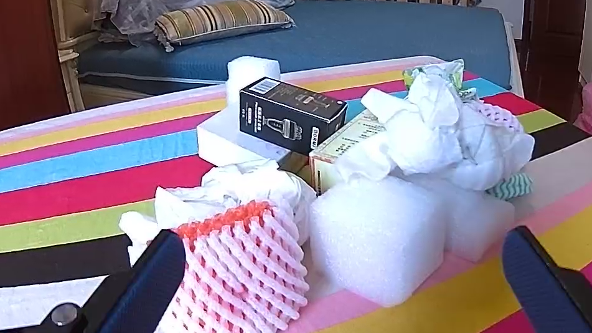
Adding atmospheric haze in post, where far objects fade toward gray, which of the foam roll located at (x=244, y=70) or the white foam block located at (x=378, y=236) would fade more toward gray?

the foam roll

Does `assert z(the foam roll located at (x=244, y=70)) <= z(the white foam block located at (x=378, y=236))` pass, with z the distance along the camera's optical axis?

no

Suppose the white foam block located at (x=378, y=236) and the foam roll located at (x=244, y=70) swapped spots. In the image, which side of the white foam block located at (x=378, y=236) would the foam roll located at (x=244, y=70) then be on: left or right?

right

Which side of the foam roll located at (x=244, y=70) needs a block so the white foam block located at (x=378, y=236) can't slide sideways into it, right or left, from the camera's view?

right

